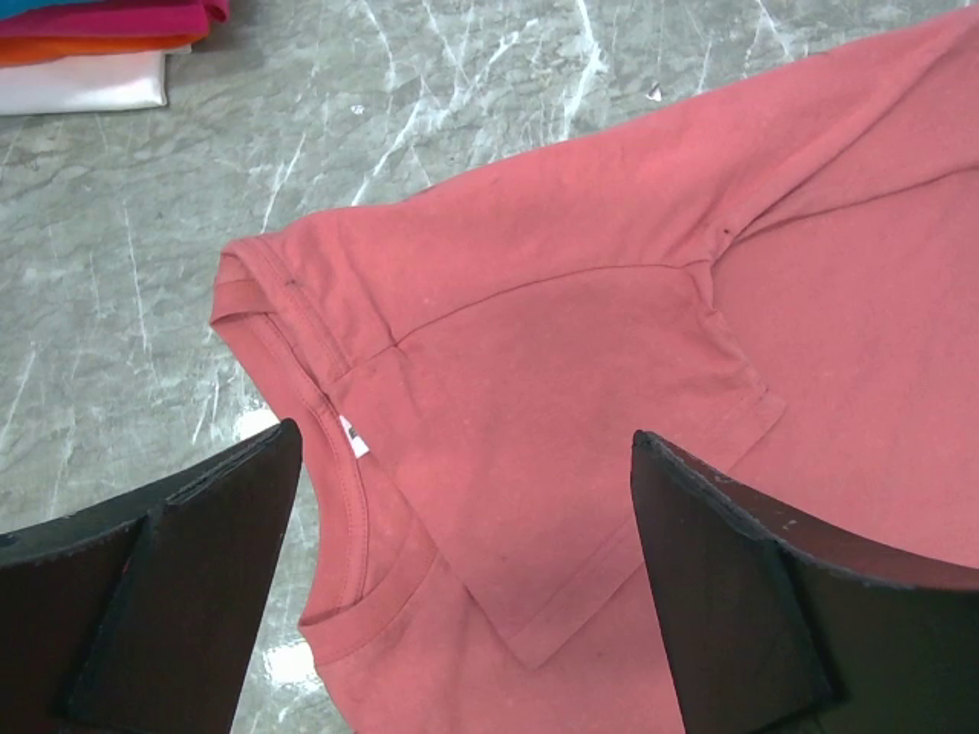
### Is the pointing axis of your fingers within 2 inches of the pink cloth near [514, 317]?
No

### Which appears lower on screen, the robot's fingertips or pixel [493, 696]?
Pixel [493, 696]

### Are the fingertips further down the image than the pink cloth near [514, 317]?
Yes

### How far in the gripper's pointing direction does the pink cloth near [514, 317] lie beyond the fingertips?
14.9 centimeters

